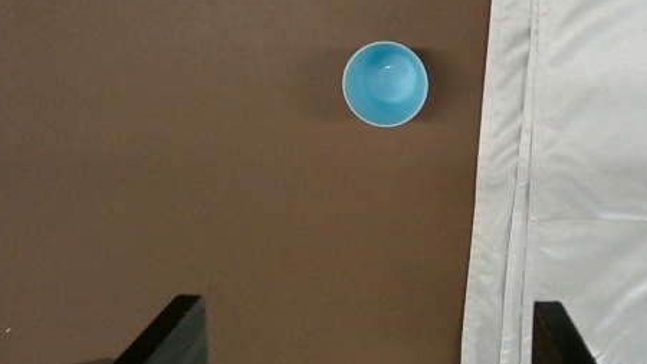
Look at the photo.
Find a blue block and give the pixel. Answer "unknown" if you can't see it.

unknown

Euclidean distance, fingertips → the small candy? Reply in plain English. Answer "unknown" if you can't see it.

unknown

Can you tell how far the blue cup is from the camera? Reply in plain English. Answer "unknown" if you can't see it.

The camera sees the blue cup at a depth of 57.3 cm.

